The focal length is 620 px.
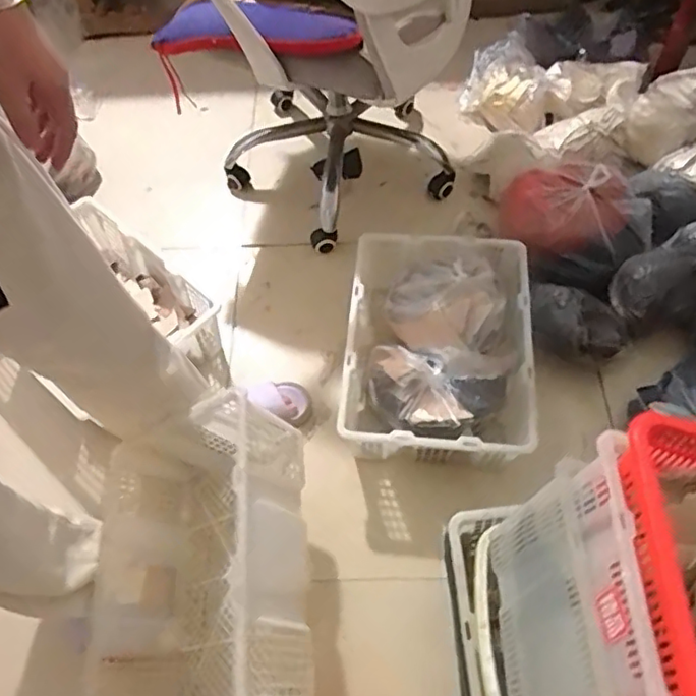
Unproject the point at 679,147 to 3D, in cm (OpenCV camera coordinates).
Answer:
(80.0, -48.5, 148.9)

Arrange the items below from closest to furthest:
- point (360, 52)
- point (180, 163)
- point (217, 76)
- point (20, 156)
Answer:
point (20, 156) < point (360, 52) < point (180, 163) < point (217, 76)

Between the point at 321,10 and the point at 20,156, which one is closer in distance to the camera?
the point at 20,156

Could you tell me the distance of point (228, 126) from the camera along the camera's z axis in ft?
5.83

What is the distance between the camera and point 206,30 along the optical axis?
1.16 metres

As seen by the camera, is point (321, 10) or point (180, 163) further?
point (180, 163)

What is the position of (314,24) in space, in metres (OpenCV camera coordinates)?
(-0.062, -0.605, 1.154)

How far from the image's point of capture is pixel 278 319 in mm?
1423

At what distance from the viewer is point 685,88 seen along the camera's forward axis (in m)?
1.60

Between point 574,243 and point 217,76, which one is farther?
point 217,76

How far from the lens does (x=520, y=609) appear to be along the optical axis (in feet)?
2.51

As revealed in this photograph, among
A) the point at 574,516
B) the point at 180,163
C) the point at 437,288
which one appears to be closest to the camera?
the point at 574,516

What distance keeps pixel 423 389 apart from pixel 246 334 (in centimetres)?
44.1

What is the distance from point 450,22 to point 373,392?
75.5cm

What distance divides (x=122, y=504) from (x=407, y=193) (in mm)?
1071

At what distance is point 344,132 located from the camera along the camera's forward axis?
1514 millimetres

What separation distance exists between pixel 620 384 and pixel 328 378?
602 mm

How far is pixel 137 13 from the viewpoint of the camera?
6.302 feet

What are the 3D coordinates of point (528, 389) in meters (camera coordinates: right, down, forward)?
(0.338, 0.077, 1.155)

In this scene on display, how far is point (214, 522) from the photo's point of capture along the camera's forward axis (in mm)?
1137

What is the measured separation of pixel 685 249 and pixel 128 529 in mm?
1232

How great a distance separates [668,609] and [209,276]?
1230mm

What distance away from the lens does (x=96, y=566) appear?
105.6 centimetres
